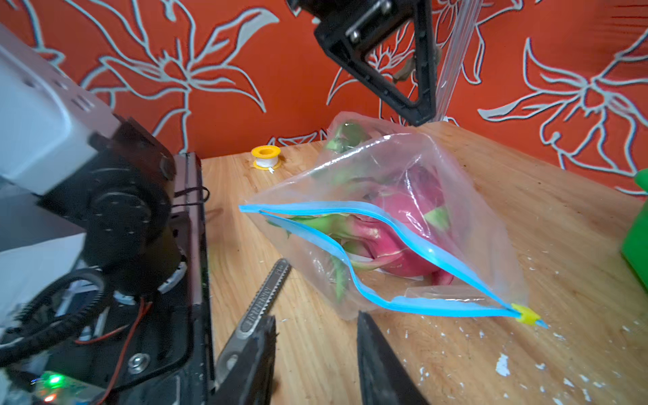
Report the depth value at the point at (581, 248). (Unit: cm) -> 31.0
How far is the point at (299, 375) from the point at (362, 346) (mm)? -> 134
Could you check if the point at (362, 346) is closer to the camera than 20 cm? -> yep
